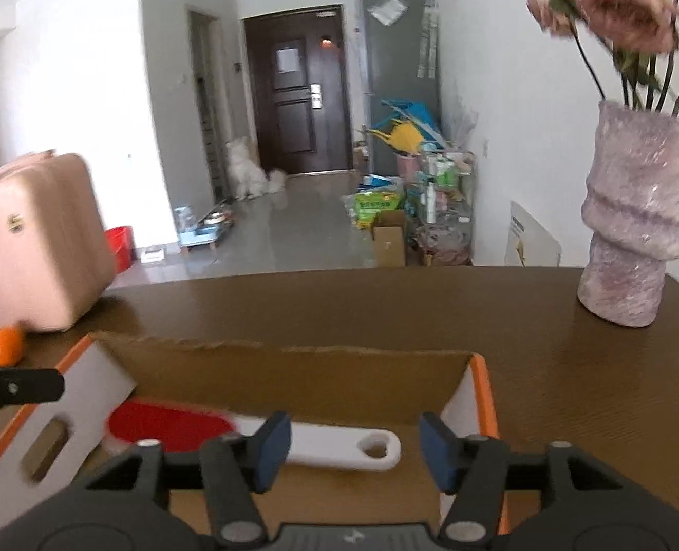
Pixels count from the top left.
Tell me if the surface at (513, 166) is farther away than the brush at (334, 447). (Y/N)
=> Y
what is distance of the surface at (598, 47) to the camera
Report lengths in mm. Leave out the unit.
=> 612
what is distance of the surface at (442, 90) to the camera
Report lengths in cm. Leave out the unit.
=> 241.8
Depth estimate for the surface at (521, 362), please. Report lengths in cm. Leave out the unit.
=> 31.4
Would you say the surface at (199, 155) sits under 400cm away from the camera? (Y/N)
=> Y
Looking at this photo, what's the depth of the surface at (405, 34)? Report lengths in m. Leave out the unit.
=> 2.341
